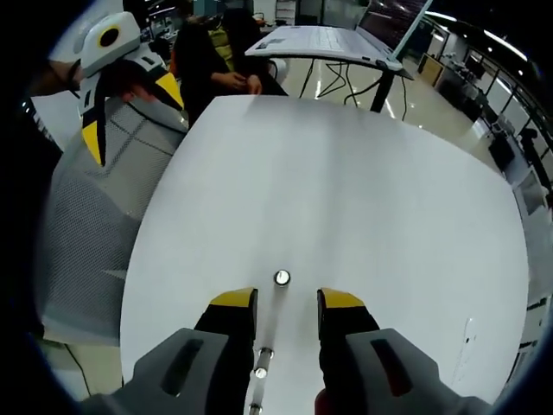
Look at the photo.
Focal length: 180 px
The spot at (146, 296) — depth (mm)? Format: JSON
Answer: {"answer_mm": 179}
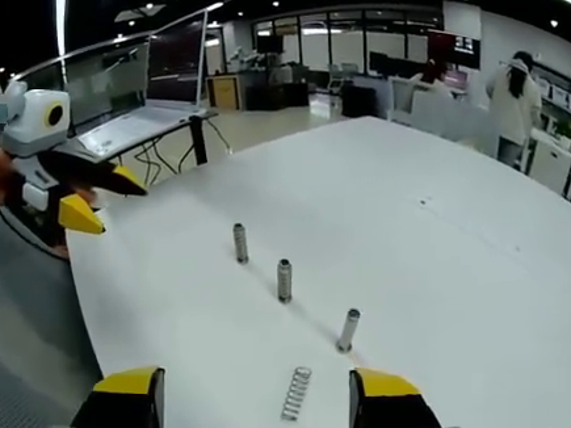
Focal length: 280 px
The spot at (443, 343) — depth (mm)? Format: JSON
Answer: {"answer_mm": 253}
